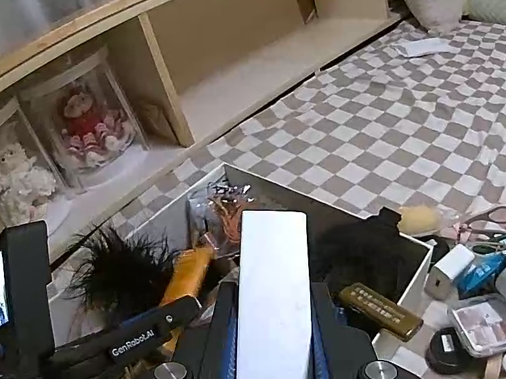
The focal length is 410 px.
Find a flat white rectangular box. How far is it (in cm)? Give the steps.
Position in the image: (275, 318)
Edges: (236, 328), (311, 328)
Size in the image = 311 - 236 = 75 px
Real size ≈ 1.9 cm
Depth = focal length · real size / size in the image = 410 · 1.9 / 75 = 10.4 cm
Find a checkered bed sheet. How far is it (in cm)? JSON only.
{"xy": [499, 133], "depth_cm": 61.2}
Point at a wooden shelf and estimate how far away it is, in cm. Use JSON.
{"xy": [203, 29], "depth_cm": 91.3}
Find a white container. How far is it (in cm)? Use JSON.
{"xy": [416, 272], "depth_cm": 32.0}
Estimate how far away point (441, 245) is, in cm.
46.4
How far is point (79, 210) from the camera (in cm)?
62.1
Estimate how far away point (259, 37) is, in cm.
104.7
